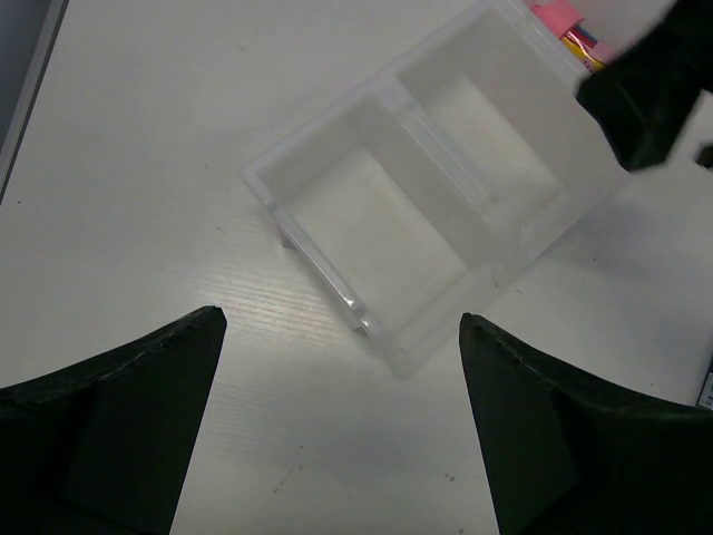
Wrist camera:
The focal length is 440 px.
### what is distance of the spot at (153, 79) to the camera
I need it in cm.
Its depth is about 37.5 centimeters.

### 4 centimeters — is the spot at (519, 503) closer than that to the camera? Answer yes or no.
no

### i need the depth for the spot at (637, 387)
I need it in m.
Maybe 0.364 meters.

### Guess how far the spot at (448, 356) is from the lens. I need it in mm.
Around 356 millimeters.

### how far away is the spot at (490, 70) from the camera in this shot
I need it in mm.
Around 371 millimeters.

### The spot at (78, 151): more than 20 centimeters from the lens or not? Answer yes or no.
yes

